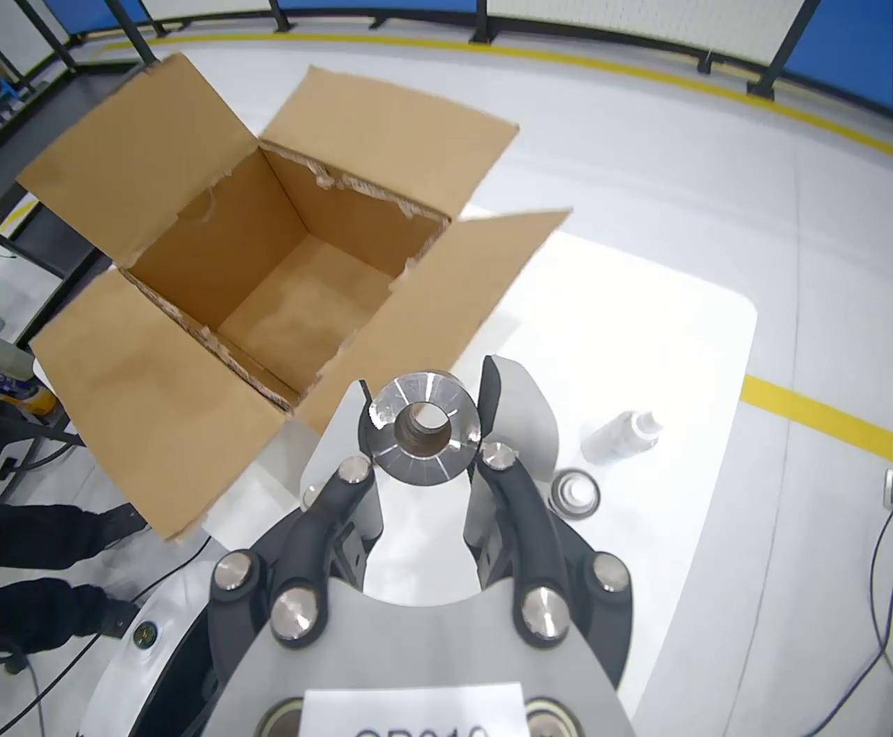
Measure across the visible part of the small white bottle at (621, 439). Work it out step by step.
Actual size ≈ 3.7 cm
Edges: (611, 419), (630, 457)
Apparent size = √((630 - 611)² + (457 - 419)²) = 42 px
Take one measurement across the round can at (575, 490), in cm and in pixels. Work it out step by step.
Actual size ≈ 3.9 cm
Edges: (573, 518), (578, 470)
Apparent size = √((578 - 573)² + (518 - 470)²) = 48 px
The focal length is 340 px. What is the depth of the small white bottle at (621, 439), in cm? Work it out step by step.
Distance from the camera = focal length × actual size / apparent size = 340 × 3.7 / 42 = 30.0 cm
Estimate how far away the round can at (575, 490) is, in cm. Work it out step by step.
Distance from the camera = focal length × actual size / apparent size = 340 × 3.9 / 48 = 27.6 cm
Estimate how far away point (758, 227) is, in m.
1.186
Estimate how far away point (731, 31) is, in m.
1.385
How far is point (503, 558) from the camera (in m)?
0.075
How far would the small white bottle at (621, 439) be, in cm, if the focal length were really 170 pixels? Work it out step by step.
Distance from the camera = focal length × actual size / apparent size = 170 × 3.7 / 42 = 15.0 cm
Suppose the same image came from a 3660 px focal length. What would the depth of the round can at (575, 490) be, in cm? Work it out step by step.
Distance from the camera = focal length × actual size / apparent size = 3660 × 3.9 / 48 = 297.4 cm
